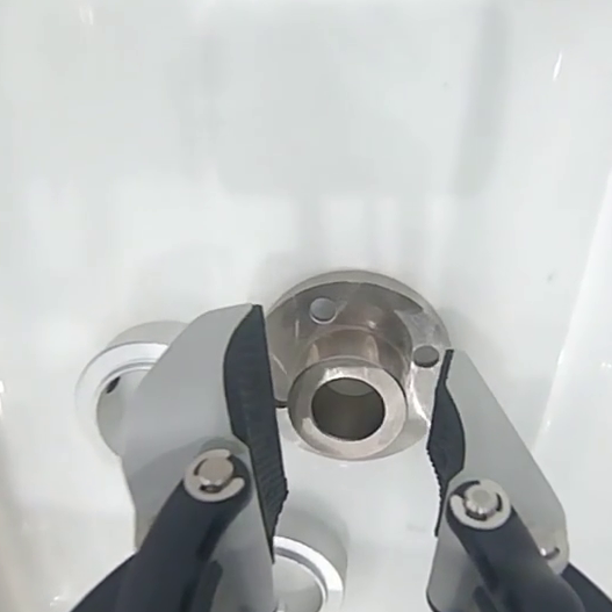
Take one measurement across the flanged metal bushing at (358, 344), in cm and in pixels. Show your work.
True size ≈ 4.6 cm
Edge pixels: (348, 271), (374, 457)
Apparent size = √((374 - 348)² + (457 - 271)²) = 188 px
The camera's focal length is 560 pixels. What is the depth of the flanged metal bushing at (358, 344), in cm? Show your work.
Depth = focal length · true size / apparent size = 560 · 4.6 / 188 = 13.7 cm
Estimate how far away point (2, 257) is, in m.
0.150
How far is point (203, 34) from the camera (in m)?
0.124
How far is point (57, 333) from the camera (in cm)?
16.0
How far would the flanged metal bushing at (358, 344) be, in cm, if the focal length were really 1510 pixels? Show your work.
Depth = focal length · true size / apparent size = 1510 · 4.6 / 188 = 36.9 cm
